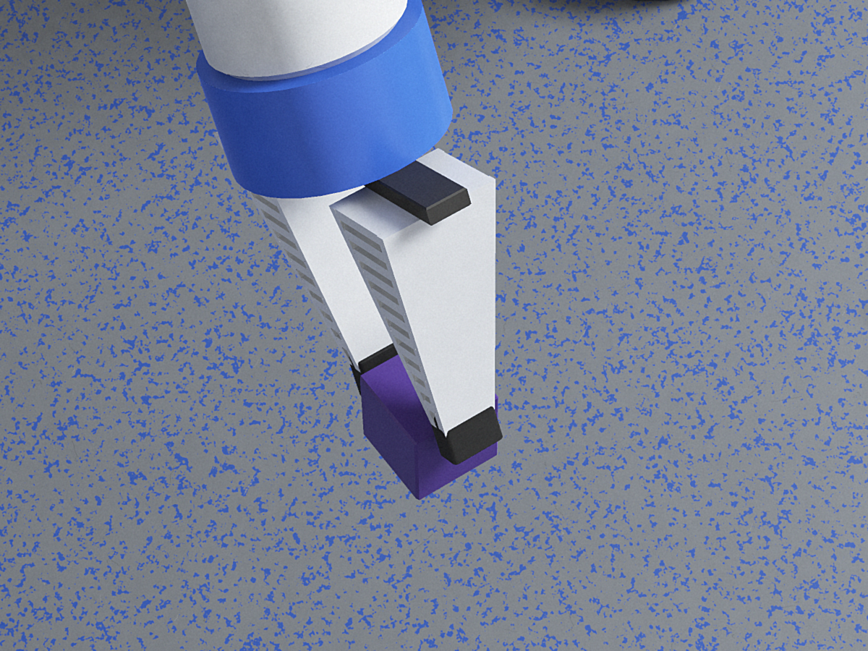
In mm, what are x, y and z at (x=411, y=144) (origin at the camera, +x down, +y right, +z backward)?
(-53, -6, -687)

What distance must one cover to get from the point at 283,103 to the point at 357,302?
0.368 ft

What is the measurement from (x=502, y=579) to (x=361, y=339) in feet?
0.709

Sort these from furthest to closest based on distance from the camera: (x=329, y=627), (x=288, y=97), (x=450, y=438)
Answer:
(x=329, y=627)
(x=450, y=438)
(x=288, y=97)

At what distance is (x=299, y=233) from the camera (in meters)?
0.746

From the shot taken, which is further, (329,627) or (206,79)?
(329,627)

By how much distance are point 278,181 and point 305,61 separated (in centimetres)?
3.9

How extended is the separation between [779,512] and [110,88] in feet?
1.141

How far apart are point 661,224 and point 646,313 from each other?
0.042 m

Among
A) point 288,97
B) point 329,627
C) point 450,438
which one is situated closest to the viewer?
point 288,97

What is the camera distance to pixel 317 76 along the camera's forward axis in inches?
26.36

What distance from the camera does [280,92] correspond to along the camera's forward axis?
66.9 cm

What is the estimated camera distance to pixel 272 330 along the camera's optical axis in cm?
100.0

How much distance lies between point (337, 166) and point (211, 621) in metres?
0.325

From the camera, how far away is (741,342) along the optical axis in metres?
0.994

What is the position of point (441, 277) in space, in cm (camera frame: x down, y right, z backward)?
(-1.4, 0.2, -69.0)

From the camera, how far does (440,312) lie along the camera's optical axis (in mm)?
699

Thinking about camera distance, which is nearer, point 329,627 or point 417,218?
point 417,218

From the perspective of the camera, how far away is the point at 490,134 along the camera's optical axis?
3.391 feet

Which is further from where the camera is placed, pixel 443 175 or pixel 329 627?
pixel 329 627

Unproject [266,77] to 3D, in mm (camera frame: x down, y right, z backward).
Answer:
(-71, -48, -672)

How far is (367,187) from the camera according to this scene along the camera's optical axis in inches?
27.34

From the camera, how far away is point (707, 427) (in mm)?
980
